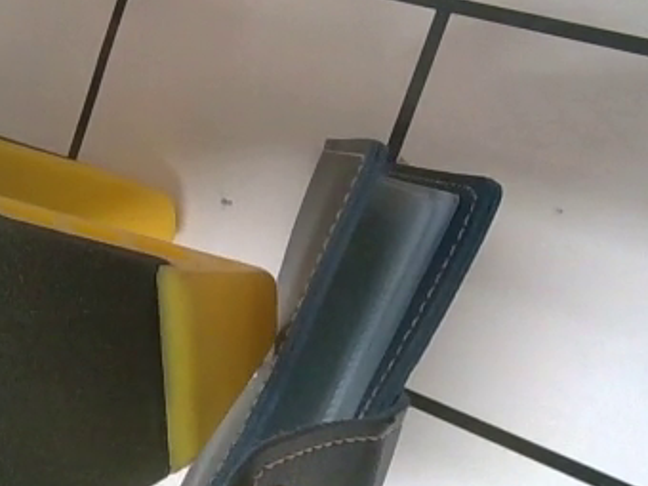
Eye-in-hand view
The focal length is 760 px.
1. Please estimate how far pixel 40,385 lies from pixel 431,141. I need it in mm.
Approx. 129 mm
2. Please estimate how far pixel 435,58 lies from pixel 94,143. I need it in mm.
Approx. 108 mm
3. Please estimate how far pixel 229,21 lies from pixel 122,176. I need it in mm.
Approx. 57 mm
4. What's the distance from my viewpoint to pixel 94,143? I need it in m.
Approx. 0.236 m
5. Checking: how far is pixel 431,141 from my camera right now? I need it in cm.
Approx. 20.4 cm
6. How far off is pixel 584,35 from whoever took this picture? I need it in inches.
Approx. 7.7 in
